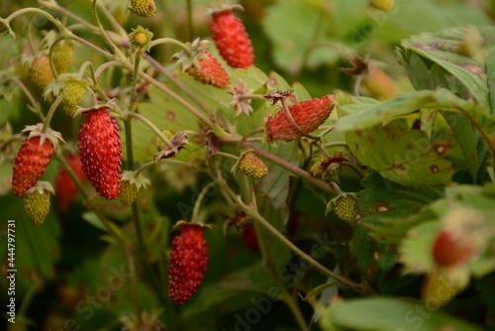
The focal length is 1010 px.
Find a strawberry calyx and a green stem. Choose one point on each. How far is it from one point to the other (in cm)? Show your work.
Strawberry calyx: pixel (44, 135), depth ≈ 22.1 cm
Green stem: pixel (300, 252), depth ≈ 21.5 cm
Difference in the image plane ≈ 6.1 cm
Depth difference = 22.1 − 21.5 = 0.6 cm
Total distance = √(difference in the image plane² + depth difference²) = √(6.1² + 0.6²) = 6.1 cm
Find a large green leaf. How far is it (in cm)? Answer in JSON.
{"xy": [402, 154], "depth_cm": 20.7}
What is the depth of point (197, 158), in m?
0.248
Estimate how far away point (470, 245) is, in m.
0.155
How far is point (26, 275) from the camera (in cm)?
29.6
